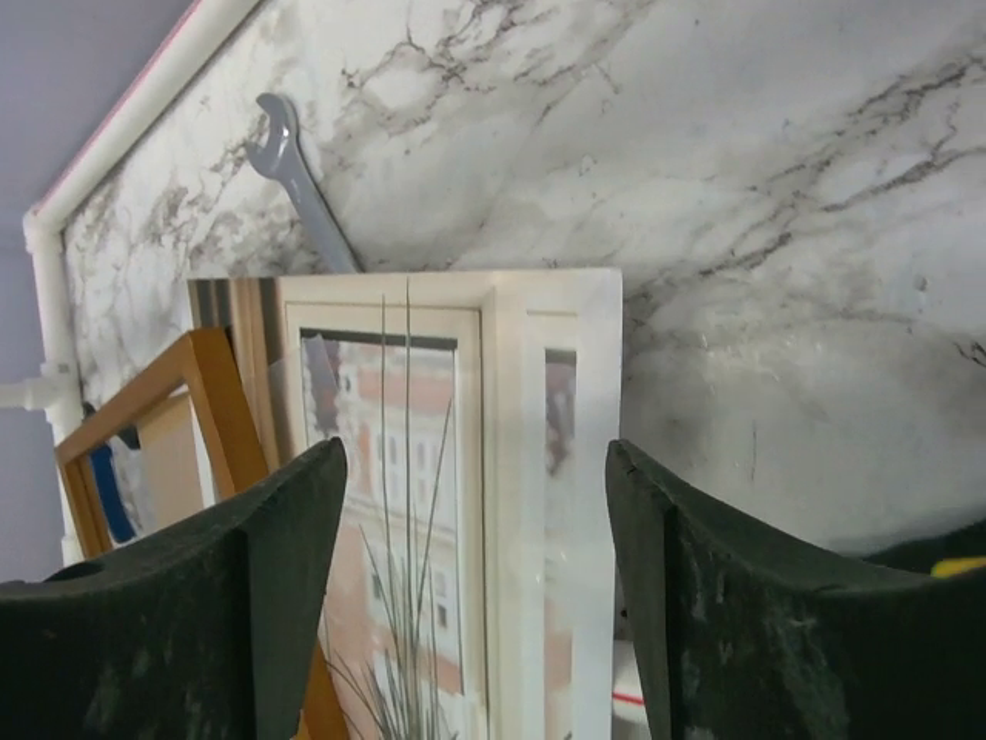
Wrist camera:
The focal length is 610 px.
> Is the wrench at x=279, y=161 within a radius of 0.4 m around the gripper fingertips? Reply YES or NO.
YES.
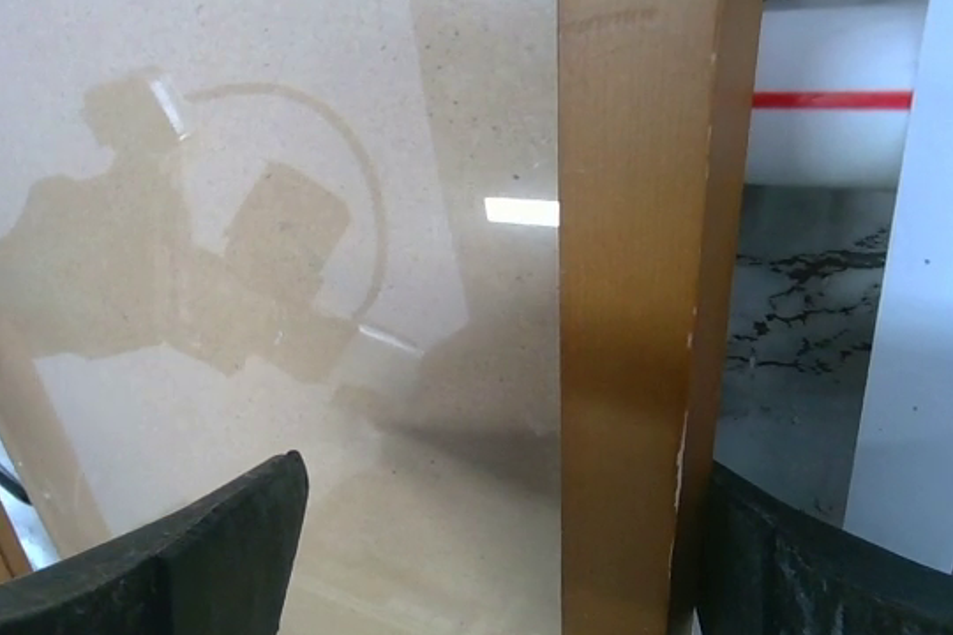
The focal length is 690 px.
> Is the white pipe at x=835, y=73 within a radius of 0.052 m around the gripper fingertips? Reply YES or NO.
NO.
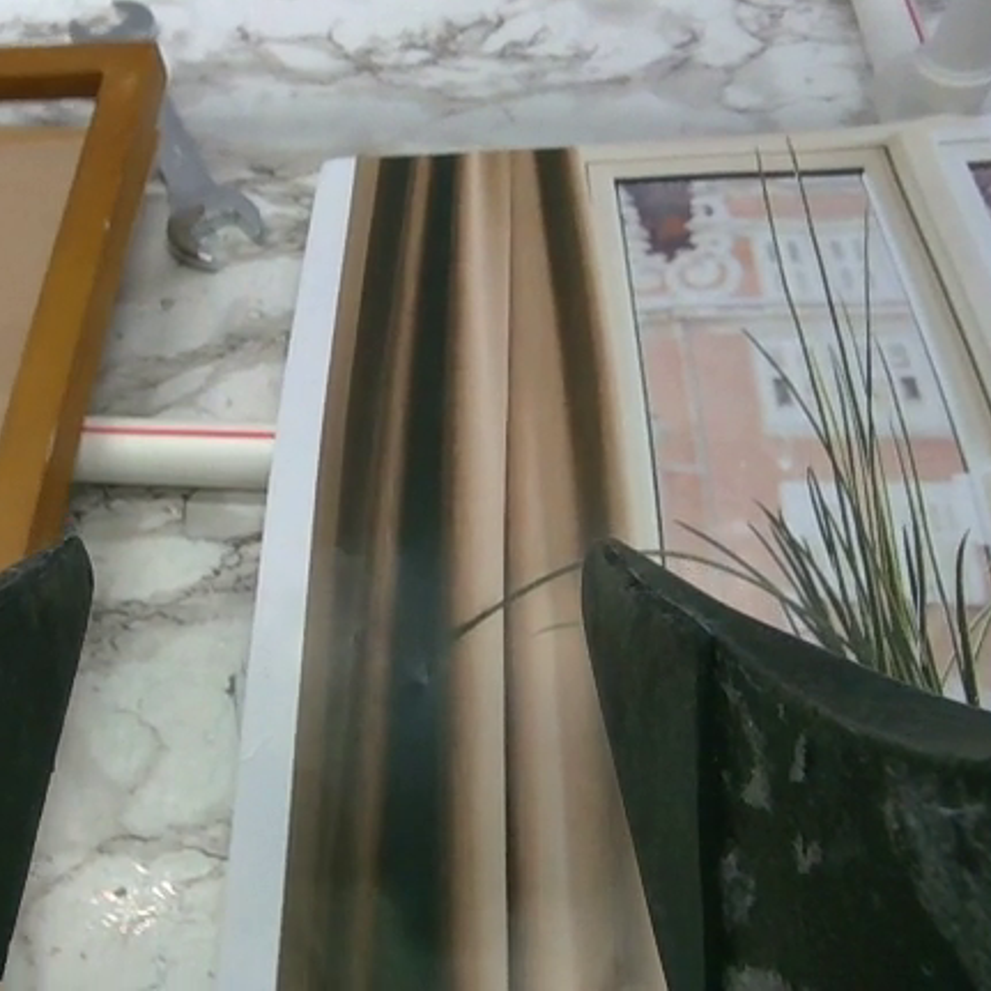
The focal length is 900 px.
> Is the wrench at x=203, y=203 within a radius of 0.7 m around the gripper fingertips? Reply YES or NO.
YES.
